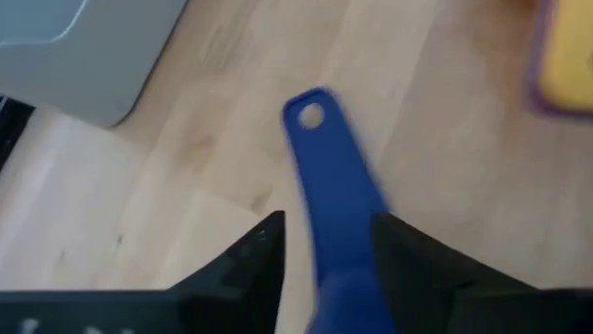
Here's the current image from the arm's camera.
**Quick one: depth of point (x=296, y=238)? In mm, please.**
144

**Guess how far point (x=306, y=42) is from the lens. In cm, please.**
17.8

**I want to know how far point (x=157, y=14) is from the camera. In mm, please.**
209

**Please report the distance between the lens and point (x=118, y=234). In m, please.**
0.189

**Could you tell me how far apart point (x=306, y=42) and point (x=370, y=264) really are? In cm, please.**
12.4

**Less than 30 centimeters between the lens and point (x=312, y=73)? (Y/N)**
Y

